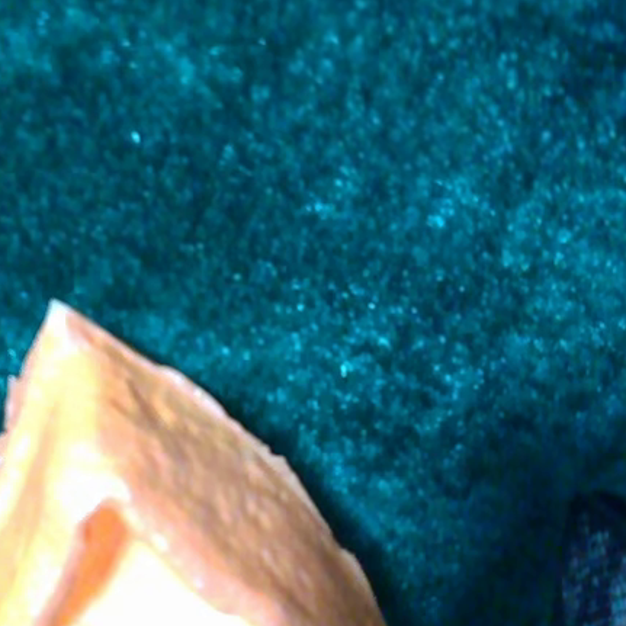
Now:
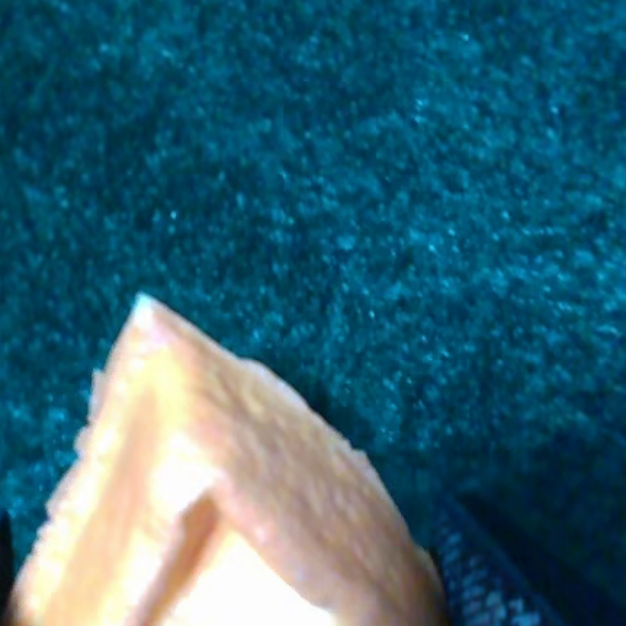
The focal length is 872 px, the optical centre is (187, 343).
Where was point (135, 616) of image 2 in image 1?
moved
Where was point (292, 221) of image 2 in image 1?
out of view
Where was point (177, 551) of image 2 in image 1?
moved
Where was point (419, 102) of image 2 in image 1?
out of view
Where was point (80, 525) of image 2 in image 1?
moved
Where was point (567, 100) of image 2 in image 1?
out of view
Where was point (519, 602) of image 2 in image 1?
on the gripper
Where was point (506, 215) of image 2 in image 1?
out of view
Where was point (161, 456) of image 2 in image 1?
moved
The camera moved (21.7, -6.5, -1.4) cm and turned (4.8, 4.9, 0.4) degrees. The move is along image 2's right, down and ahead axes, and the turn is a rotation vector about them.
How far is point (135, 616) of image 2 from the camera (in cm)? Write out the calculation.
Same point in image 1: it moved, so can't triangulate
Depth by eye ≈ 8.7 cm
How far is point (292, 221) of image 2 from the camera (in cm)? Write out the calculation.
Same point in image 1: out of view, so can't triangulate
Depth by eye ≈ 14.5 cm
